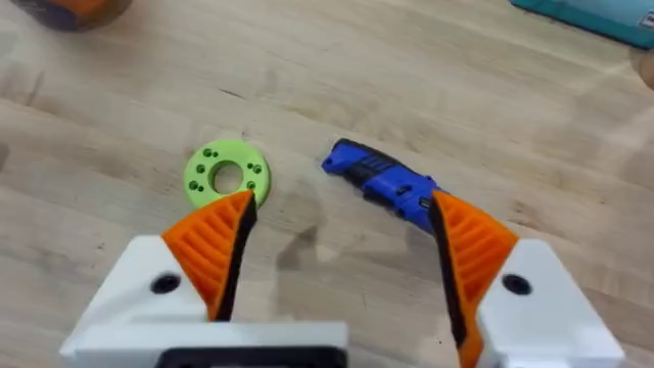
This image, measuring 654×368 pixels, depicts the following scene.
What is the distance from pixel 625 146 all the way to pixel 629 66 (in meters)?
0.112

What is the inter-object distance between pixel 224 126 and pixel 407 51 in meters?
0.247

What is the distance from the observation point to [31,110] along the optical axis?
43.3 centimetres

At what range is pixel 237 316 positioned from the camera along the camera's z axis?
1.317 ft

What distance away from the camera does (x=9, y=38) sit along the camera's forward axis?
0.450 metres

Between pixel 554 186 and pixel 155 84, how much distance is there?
49.5cm

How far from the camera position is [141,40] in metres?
0.460

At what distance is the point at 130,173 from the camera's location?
42.5 centimetres

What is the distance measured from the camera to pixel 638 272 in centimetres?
43.4

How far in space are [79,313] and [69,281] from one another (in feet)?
0.115

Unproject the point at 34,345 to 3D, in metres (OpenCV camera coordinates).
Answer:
(-0.305, 0.171, 0.383)

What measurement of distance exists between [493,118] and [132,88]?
0.440 metres

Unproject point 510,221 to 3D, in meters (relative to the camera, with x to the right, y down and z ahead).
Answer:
(0.210, 0.050, 0.439)

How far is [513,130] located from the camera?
0.462 metres

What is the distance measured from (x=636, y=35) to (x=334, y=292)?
50.1 centimetres

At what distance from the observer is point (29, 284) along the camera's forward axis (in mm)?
395

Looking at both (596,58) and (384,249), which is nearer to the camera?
(384,249)

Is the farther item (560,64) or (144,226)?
(560,64)

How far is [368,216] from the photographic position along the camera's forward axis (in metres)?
0.430

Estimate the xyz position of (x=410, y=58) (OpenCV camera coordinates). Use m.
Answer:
(0.100, -0.152, 0.475)
